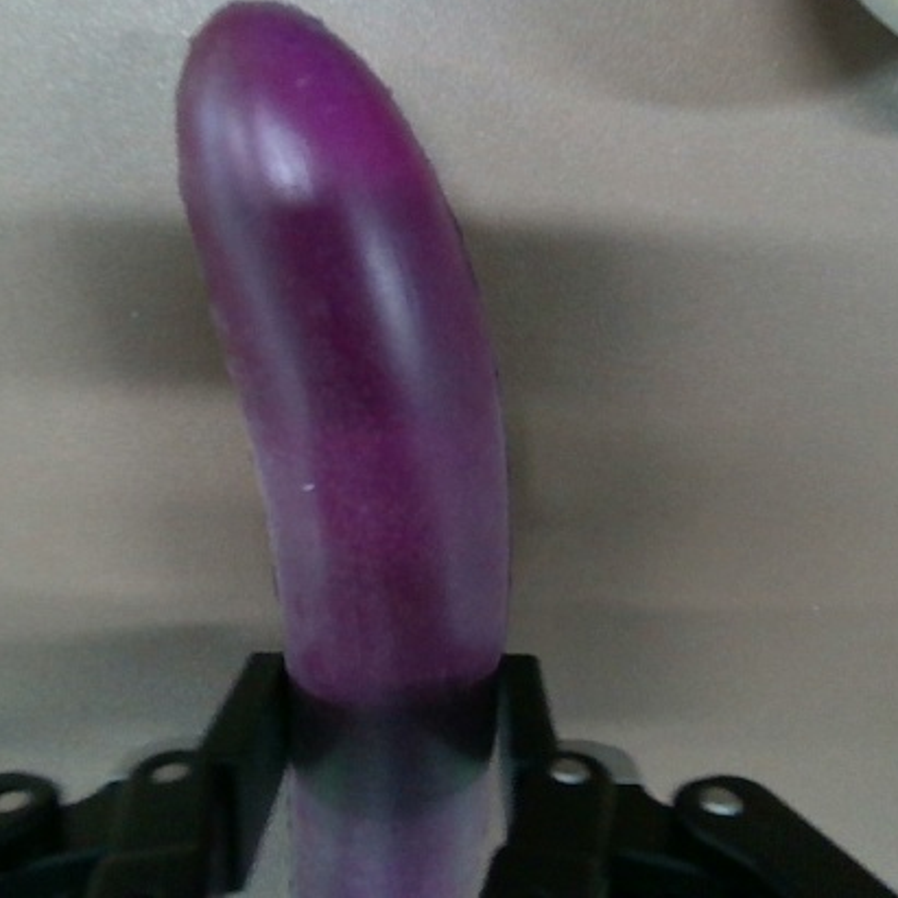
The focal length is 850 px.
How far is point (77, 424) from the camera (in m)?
0.149
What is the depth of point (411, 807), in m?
0.139
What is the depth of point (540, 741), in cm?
12.7
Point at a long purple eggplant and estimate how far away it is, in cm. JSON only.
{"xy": [333, 254], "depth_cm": 11.2}
